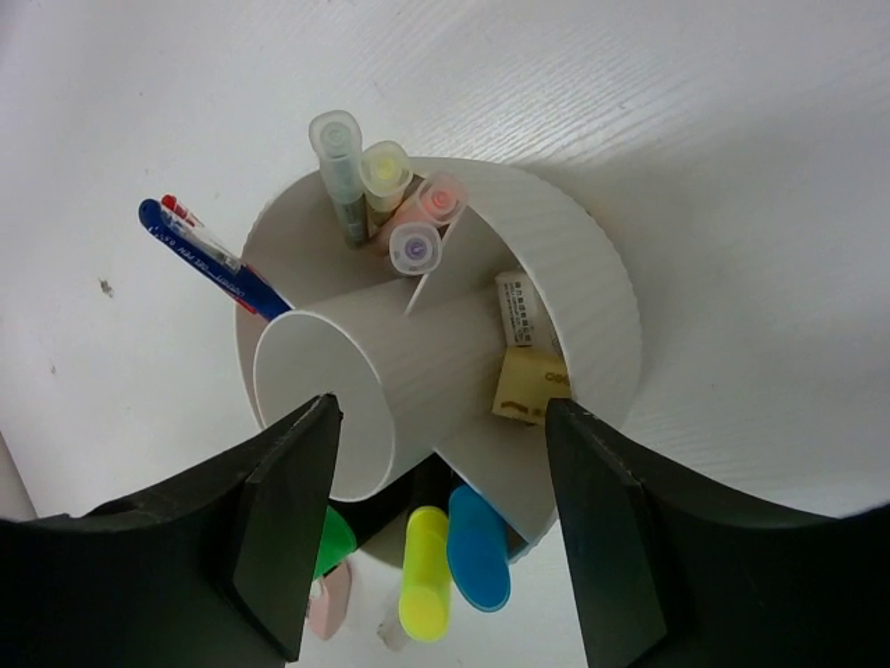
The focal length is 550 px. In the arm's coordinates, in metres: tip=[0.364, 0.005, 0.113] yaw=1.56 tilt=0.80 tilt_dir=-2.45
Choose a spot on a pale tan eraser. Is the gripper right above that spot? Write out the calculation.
Pale tan eraser: at (533, 375)
Where the gripper would land: (520, 360)
Gap right in the image: about 0.005 m
Gap up in the image: about -0.005 m
Image right, in the arm's axes = (cos(yaw), sin(yaw)) = (cos(1.56), sin(1.56)) = (0.011, 1.000)
Image up, in the arm's axes = (-sin(yaw), cos(yaw)) = (-1.000, 0.011)
Move = gap right * image right + gap up * image up = 0.005 * (0.011, 1.000) + (-0.005) * (-1.000, 0.011) = (0.005, 0.005) m
Target = tip + move = (0.364, 0.005) + (0.005, 0.005) = (0.369, 0.010) m
Length of the move = sqrt(0.005^2 + 0.005^2) = 0.007 m
Lined up (within 0.02 m)? 0.007 < 0.02, so yes
